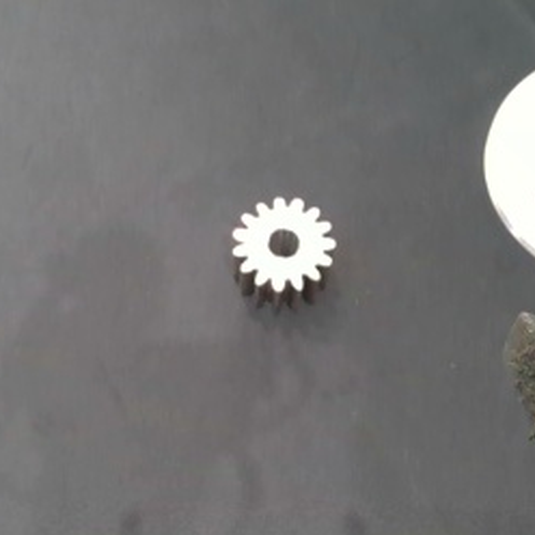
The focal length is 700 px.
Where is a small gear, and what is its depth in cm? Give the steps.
Position in the image: (285, 244)
Opposite edges: (284, 201), (284, 303)
Size in the image = 303 − 201 = 102 px
Real size ≈ 5.2 cm
Distance = focal length × real size ÷ size in the image = 700 × 5.2 ÷ 102 = 35.7 cm
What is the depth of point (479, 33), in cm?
41.0
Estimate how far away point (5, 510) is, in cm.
34.9
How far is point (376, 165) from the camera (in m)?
0.389
